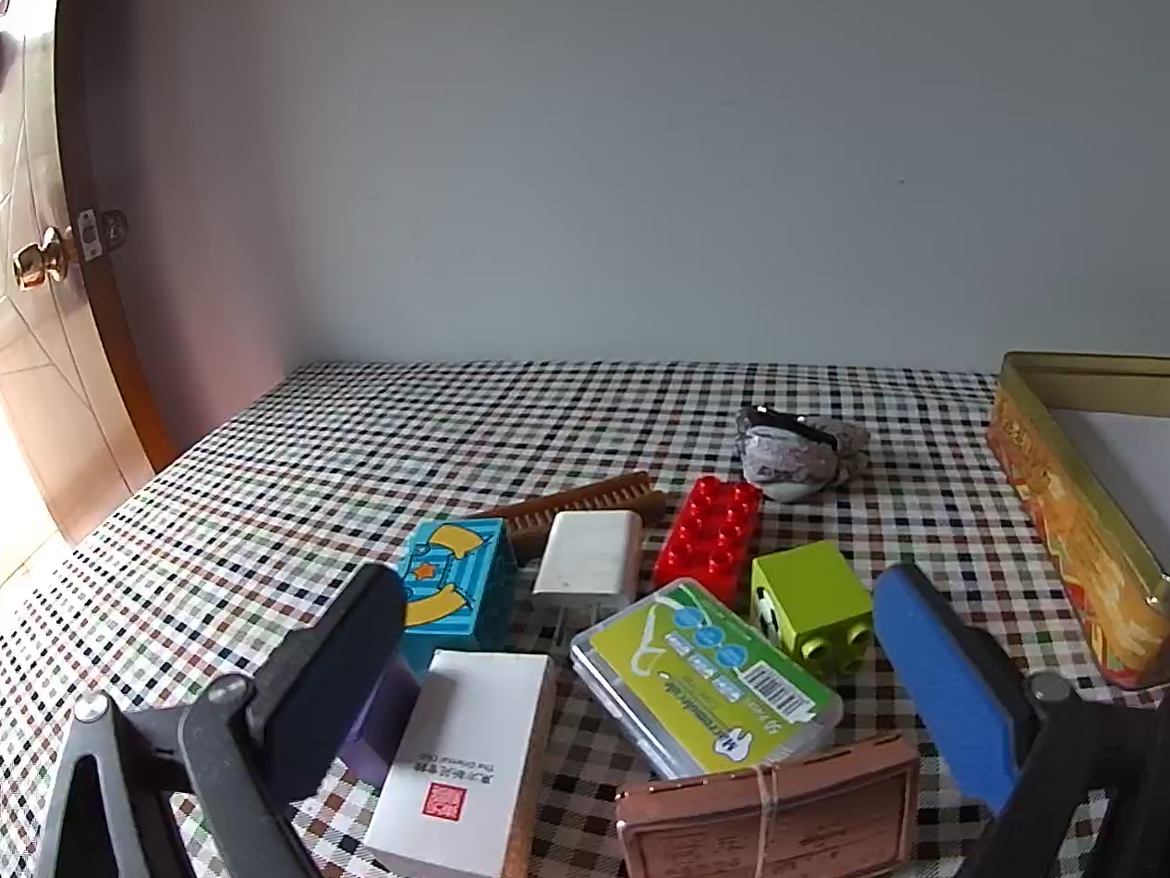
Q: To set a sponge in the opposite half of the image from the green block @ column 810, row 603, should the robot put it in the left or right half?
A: Left.
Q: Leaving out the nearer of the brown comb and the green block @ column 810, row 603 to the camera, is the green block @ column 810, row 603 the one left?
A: No.
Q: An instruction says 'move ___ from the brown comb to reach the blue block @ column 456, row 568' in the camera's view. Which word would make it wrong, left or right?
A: Right.
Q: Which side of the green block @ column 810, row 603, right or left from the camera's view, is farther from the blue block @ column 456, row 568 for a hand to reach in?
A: Right.
